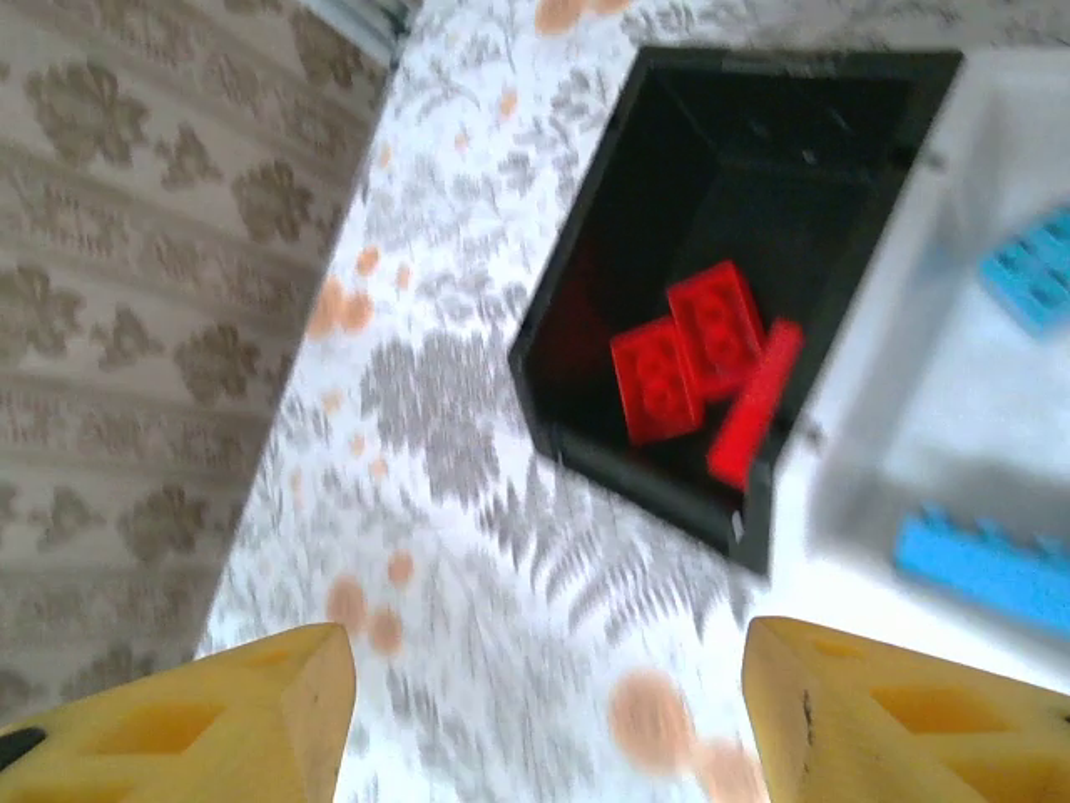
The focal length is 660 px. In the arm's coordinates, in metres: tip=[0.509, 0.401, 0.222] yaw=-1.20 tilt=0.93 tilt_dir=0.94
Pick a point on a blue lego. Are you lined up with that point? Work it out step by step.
Blue lego: at (1020, 581)
Where the gripper would land, going straight down: (849, 615)
Offset right in the image ≈ 0.057 m
Offset up in the image ≈ 0.010 m
Image right, in the arm's axes = (cos(yaw), sin(yaw)) = (cos(-1.20), sin(-1.20)) = (0.362, -0.932)
Image up, in the arm's axes = (-sin(yaw), cos(yaw)) = (0.932, 0.362)
Move = offset right * image right + offset up * image up = 0.057 * (0.362, -0.932) + 0.010 * (0.932, 0.362) = (0.030, -0.050) m
Target = tip + move = (0.509, 0.401) + (0.030, -0.050) = (0.539, 0.351) m
Length of the move = sqrt(0.030^2 + (-0.050)^2) = 0.058 m
Lined up (within 0.02 m)? 0.058 >= 0.02, so no
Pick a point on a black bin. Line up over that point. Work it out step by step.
Black bin: at (766, 163)
Where the gripper would land, going straight down: (849, 615)
Offset right in the image ≈ -0.004 m
Offset up in the image ≈ 0.198 m
Image right, in the arm's axes = (cos(yaw), sin(yaw)) = (cos(-1.20), sin(-1.20)) = (0.362, -0.932)
Image up, in the arm's axes = (-sin(yaw), cos(yaw)) = (0.932, 0.362)
Move = offset right * image right + offset up * image up = -0.004 * (0.362, -0.932) + 0.198 * (0.932, 0.362) = (0.183, 0.075) m
Target = tip + move = (0.509, 0.401) + (0.183, 0.075) = (0.692, 0.476) m
Length of the move = sqrt(0.183^2 + 0.075^2) = 0.198 m
Lined up already (within 0.02 m)? 0.198 >= 0.02, so no
